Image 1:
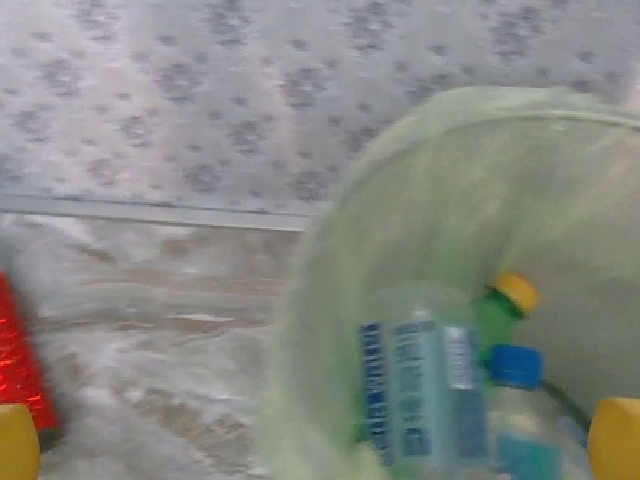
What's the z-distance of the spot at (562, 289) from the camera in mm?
390
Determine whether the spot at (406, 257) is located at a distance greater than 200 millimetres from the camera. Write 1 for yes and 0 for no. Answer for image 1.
1
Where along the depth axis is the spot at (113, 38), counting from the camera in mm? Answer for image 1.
481
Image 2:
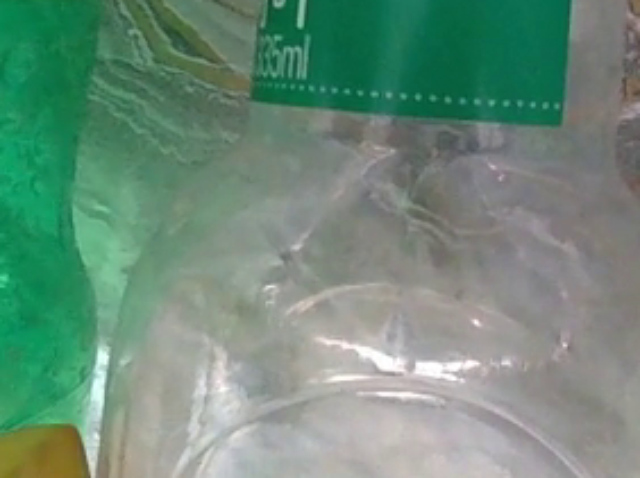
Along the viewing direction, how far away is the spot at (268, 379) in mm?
87
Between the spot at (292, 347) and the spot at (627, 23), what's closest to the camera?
spot at (292, 347)
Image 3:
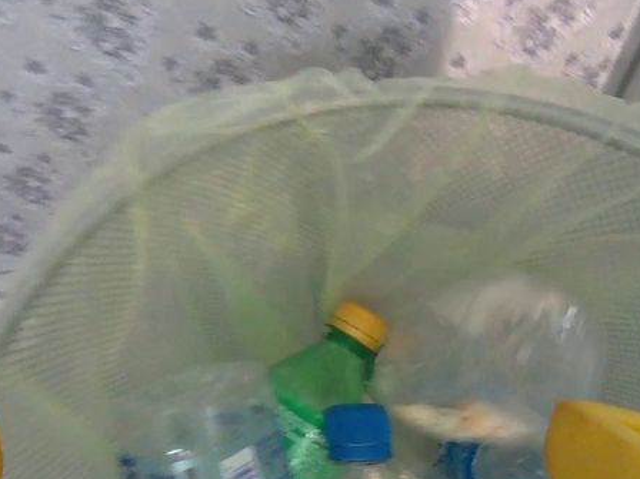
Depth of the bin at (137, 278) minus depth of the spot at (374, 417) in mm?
-53
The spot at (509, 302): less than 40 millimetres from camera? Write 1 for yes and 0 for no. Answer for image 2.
0
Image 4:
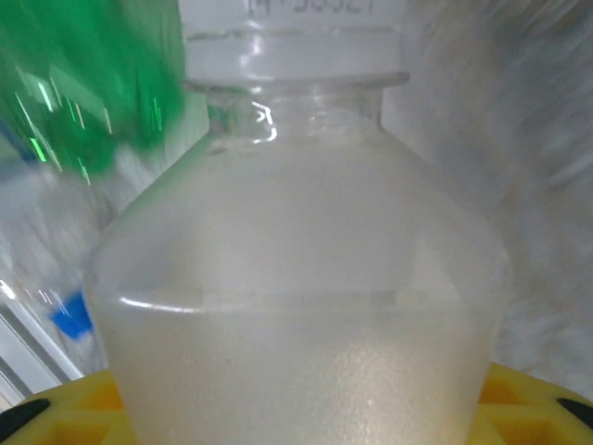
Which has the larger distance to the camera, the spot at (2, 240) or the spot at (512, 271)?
spot at (2, 240)
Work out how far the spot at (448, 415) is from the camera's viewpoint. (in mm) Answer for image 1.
292
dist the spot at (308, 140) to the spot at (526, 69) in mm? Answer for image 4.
120
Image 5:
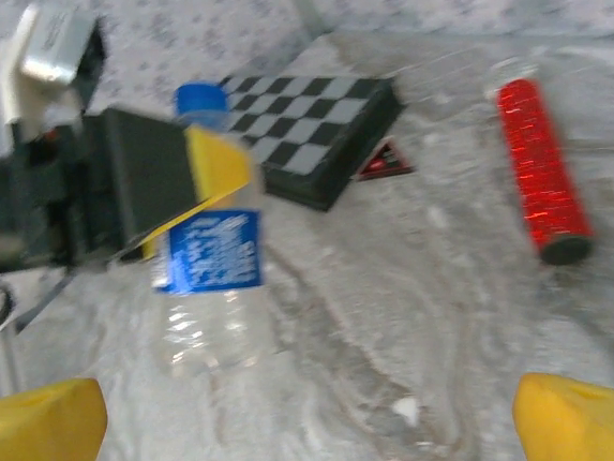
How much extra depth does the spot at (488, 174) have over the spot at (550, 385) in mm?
319
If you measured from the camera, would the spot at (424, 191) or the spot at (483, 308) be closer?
spot at (483, 308)
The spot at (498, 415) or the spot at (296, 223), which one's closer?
spot at (498, 415)
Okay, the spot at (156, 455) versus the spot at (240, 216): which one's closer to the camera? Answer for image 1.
spot at (156, 455)
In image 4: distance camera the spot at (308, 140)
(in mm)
74
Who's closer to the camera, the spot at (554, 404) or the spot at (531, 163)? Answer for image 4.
spot at (554, 404)
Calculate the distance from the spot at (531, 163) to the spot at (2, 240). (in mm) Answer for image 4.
269
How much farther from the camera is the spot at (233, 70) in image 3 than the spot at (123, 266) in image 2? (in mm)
244
